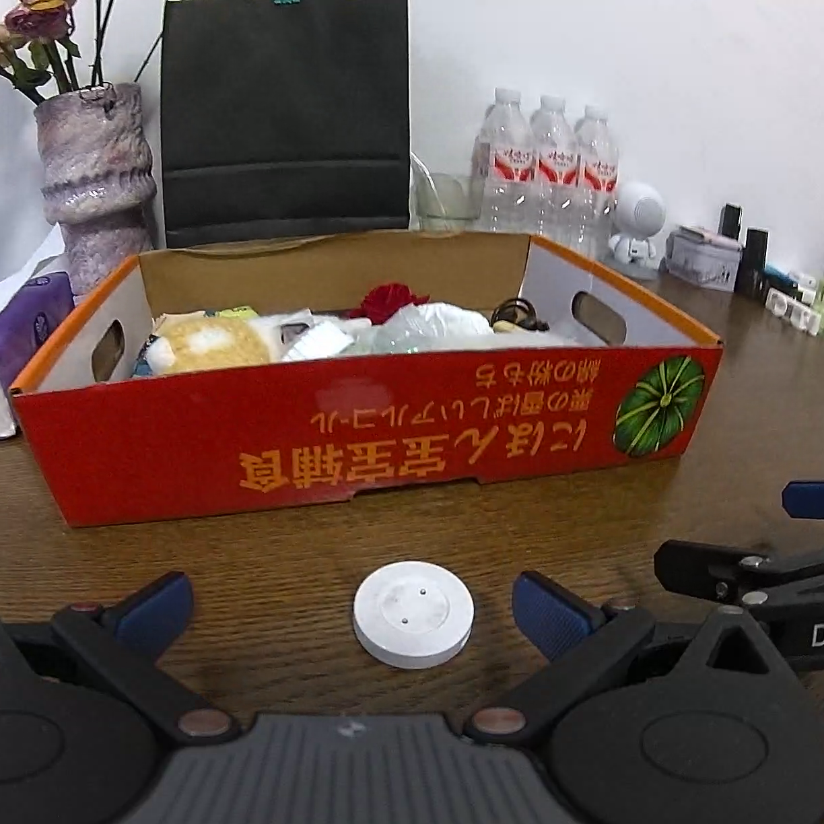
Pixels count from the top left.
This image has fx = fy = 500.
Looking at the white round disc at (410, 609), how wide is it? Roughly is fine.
4 centimetres.
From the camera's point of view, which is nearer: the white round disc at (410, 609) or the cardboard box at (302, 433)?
The white round disc.
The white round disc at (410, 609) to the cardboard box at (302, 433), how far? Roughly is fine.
8 centimetres.
